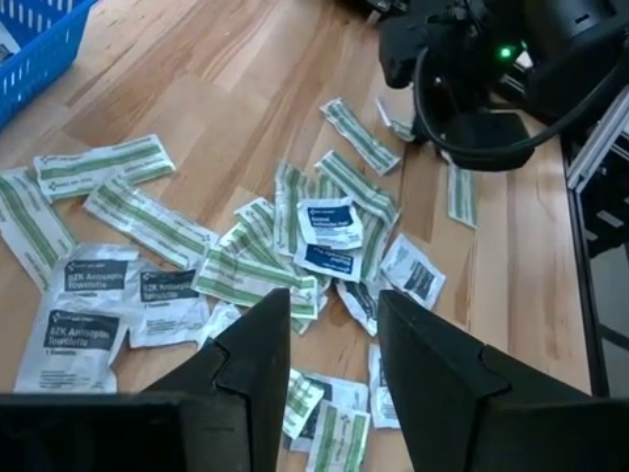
If the gripper needs to reach the pale green-and-white strip packet at 38,237, does it go right or left from the camera's viewpoint?
A: left B: right
=> A: left
If the gripper pulled the pale green-and-white strip packet at 38,237 sideways toward itself, which way would the pale green-and-white strip packet at 38,237 slide, left or right, from the camera's view?
A: right B: left
=> A: right
